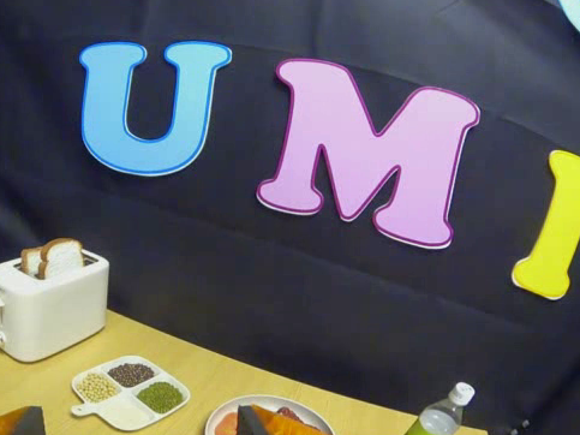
Q1. If I'm looking through this camera, how far away is the surface at x=25, y=144? Round it.
A1. I'd estimate 74cm.

Q2. What distance separates the toaster at x=49, y=304 from the camera? Round it.
A2. 52cm.

Q3. Checking: how far is the pink plate at x=226, y=433 from my camera right now? Round it.
A3. Its depth is about 48cm.

Q4. Does the surface at x=339, y=16 fall at a range of less than 80cm from the camera?
A4. Yes

Q5. What distance is the surface at x=47, y=343 from the camera at? Round it.
A5. I'd say 53cm.

